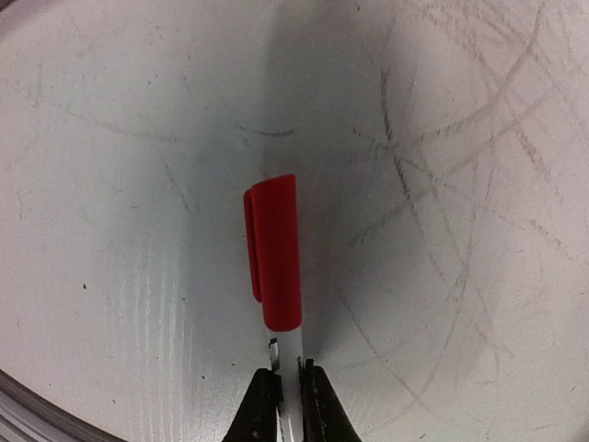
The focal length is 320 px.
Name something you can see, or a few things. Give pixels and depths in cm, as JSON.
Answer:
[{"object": "marker", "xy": [274, 259], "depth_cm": 8.5}]

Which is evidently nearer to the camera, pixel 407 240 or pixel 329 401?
pixel 329 401

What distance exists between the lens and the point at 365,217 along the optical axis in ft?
0.311

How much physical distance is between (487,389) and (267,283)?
4.11 inches

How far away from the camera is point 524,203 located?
3.55 inches

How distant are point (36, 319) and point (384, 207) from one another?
0.510 ft

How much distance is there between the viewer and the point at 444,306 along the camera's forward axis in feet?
0.319

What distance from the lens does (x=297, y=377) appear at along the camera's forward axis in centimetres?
9.0

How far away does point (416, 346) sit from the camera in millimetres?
100

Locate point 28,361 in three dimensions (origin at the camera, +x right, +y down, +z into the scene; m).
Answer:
(-0.135, 0.073, 0.116)

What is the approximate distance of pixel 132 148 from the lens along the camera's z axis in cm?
9.6

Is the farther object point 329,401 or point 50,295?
point 50,295

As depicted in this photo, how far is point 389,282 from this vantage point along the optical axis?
3.83 inches

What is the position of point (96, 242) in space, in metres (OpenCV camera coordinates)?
(-0.071, 0.008, 0.102)

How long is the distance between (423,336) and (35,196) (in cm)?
15.9

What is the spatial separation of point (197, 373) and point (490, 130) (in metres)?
0.135

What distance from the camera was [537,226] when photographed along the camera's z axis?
9.1cm
